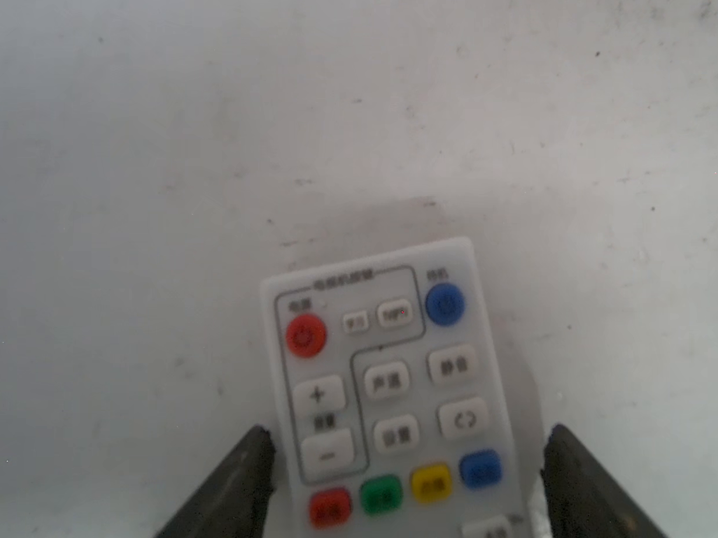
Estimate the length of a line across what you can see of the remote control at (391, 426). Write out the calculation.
Actual size ~ 5.0 cm
Edges: (280, 447), (506, 405)
Size in pixels = sqrt((506 - 280)**2 + (447 - 405)**2) = 230 px
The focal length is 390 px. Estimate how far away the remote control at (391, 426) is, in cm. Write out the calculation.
Distance from the camera = focal length * actual size / size in pixels = 390 * 5.0 / 230 = 8.5 cm
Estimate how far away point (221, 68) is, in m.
0.104
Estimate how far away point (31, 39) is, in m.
0.102
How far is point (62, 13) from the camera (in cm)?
10.3
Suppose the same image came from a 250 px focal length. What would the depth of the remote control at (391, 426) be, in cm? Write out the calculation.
Distance from the camera = focal length * actual size / size in pixels = 250 * 5.0 / 230 = 5.4 cm
